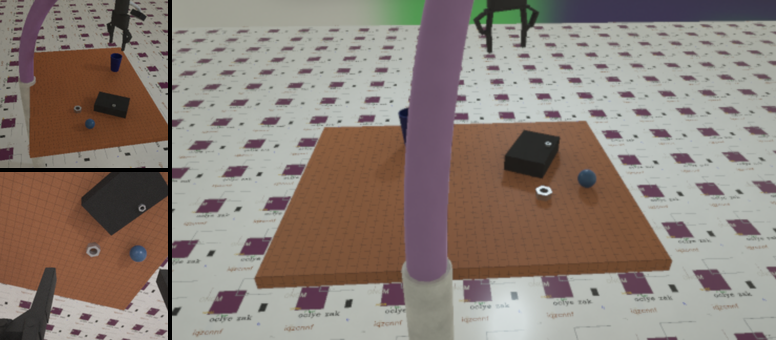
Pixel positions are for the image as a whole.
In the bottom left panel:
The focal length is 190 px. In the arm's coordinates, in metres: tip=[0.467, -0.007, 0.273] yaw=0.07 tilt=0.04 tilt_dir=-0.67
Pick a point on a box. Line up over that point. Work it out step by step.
Box: pixel (126, 192)
Spot straight below the gripper: (91, 172)
Offset right in the picture ≈ 0.065 m
Offset up in the picture ≈ -0.026 m
Picture right, in the arm's axes = (cos(yaw), sin(yaw)) = (cos(0.07), sin(0.07)) = (0.998, 0.070)
Picture up, in the arm's axes = (-sin(yaw), cos(yaw)) = (-0.070, 0.998)
Move = offset right × picture right + offset up × picture up = 0.065 × (0.998, 0.070) + (-0.026) × (-0.070, 0.998) = (0.067, -0.021) m
Target = tip + move = (0.467, -0.007) + (0.067, -0.021) = (0.534, -0.028) m
Distance to move = √(0.067² + (-0.021)²) = 0.070 m
Lined up already (within 0.02 m)? 0.070 ≥ 0.02, so no
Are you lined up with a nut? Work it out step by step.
Nut: pixel (142, 209)
Spot straight below the gripper: (91, 172)
Offset right in the picture ≈ 0.103 m
Offset up in the picture ≈ -0.058 m
Picture right, in the arm's axes = (cos(yaw), sin(yaw)) = (cos(0.07), sin(0.07)) = (0.998, 0.070)
Picture up, in the arm's axes = (-sin(yaw), cos(yaw)) = (-0.070, 0.998)
Move = offset right × picture right + offset up × picture up = 0.103 × (0.998, 0.070) + (-0.058) × (-0.070, 0.998) = (0.107, -0.051) m
Target = tip + move = (0.467, -0.007) + (0.107, -0.051) = (0.574, -0.058) m
Distance to move = √(0.107² + (-0.051)²) = 0.119 m
Lined up (within 0.02 m)? 0.119 ≥ 0.02, so no
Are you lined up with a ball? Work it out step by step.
Ball: pixel (138, 253)
Spot straight below the gripper: (91, 172)
Offset right in the picture ≈ 0.117 m
Offset up in the picture ≈ -0.180 m
Picture right, in the arm's axes = (cos(yaw), sin(yaw)) = (cos(0.07), sin(0.07)) = (0.998, 0.070)
Picture up, in the arm's axes = (-sin(yaw), cos(yaw)) = (-0.070, 0.998)
Move = offset right × picture right + offset up × picture up = 0.117 × (0.998, 0.070) + (-0.180) × (-0.070, 0.998) = (0.129, -0.171) m
Target = tip + move = (0.467, -0.007) + (0.129, -0.171) = (0.596, -0.178) m
Distance to move = √(0.129² + (-0.171)²) = 0.214 m
Lined up (within 0.02 m)? 0.214 ≥ 0.02, so no
